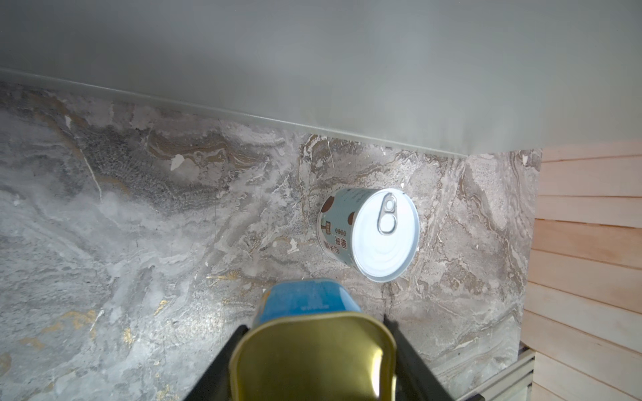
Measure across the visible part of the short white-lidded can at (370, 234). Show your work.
True size ~ 9.4 cm
Opposite edges: (317, 234), (418, 235)
Size in pixels = sqrt((418 - 317)**2 + (235 - 234)**2) = 101 px
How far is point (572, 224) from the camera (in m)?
0.462
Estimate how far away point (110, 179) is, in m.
0.155
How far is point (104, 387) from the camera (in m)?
0.163
